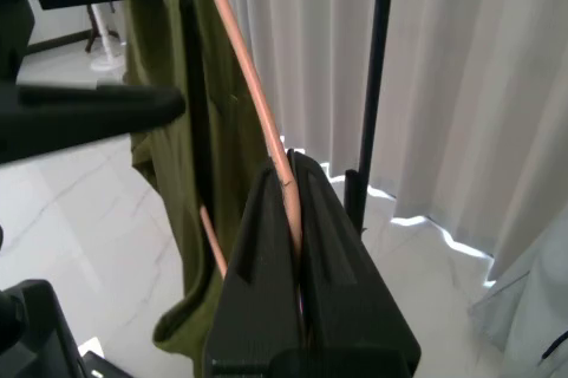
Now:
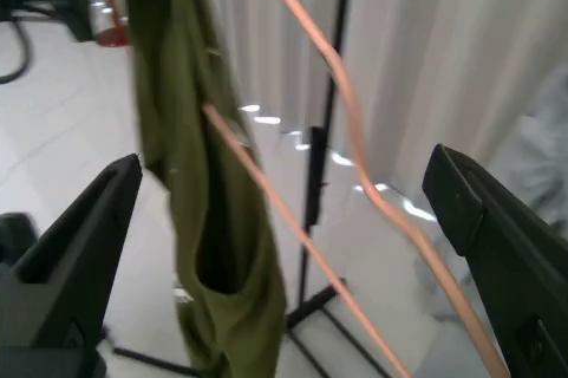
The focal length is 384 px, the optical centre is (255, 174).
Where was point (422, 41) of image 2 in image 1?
[458, 68]
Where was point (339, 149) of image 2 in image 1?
[372, 182]
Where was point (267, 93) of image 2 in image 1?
[293, 126]
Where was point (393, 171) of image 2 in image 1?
[431, 203]
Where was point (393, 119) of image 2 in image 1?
[430, 150]
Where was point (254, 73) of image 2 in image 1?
[280, 106]
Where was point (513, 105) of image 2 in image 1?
[567, 134]
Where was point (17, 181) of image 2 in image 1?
[46, 222]
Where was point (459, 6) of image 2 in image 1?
[499, 31]
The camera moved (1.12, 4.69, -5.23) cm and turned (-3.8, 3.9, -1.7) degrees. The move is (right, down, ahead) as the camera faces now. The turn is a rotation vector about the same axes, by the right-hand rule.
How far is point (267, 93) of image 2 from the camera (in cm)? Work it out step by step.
Same point in image 1: (293, 126)
Lens distortion: small
Without the rotation = (293, 126) rotated by (3.8, -3.9, 1.7) degrees = (269, 101)
Disparity in y = 101 - 93 = 8 px, too small to triangulate
Depth by eye ~ 198.5 cm
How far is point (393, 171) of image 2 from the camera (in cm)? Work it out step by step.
Same point in image 1: (431, 203)
Lens distortion: small
Without the rotation = (431, 203) rotated by (3.8, -3.9, 1.7) degrees = (399, 182)
Disparity in y = 182 - 171 = 11 px
Pixels from centre = 182 - 174 = 8 px
Depth = (focal length * move down - pixels from centre * move ahead) / disparity = (384 * 4.69 - 8 * (-5.23)) / 11 = (1800.96 - (-41.84)) / 11 = 1842.8 / 11 = 167.5 cm
